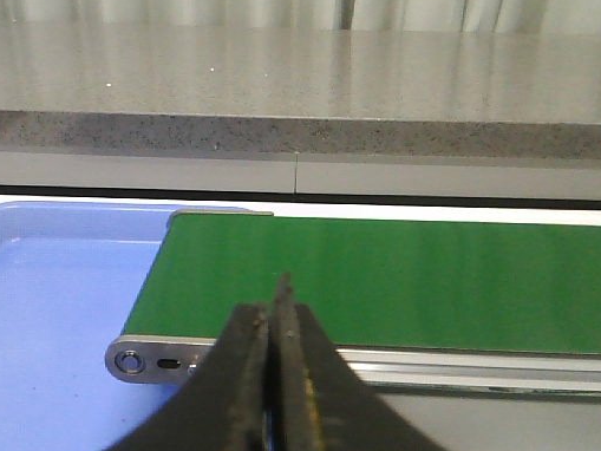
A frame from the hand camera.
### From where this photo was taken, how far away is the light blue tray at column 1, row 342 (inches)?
Around 15.5 in.

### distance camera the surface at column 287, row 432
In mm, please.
Around 81 mm.

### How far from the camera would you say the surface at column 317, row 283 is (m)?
Around 0.359 m.

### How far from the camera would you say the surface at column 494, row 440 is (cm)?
Around 34.8 cm.

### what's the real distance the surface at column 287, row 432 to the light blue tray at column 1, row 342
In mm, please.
Around 376 mm.

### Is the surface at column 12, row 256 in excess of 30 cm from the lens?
Yes.

